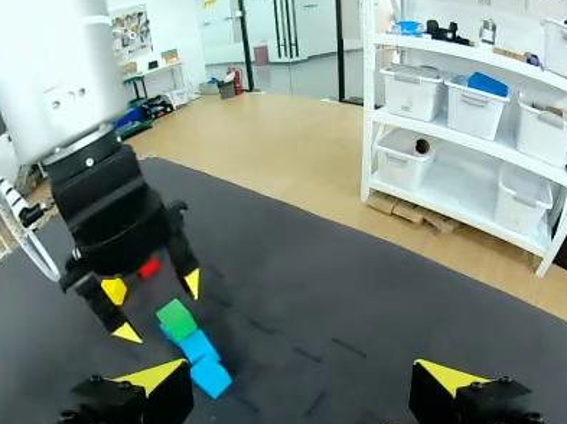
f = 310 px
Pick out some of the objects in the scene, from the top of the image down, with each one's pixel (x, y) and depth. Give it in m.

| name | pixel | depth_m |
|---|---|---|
| white plastic bin | [416, 93] | 1.156 |
| white plastic bin | [478, 113] | 1.031 |
| white plastic bin | [398, 165] | 1.444 |
| white plastic bin | [524, 198] | 1.082 |
| yellow cube | [114, 289] | 0.368 |
| green cube | [178, 322] | 0.292 |
| blue cube | [196, 346] | 0.302 |
| blue cube | [208, 374] | 0.279 |

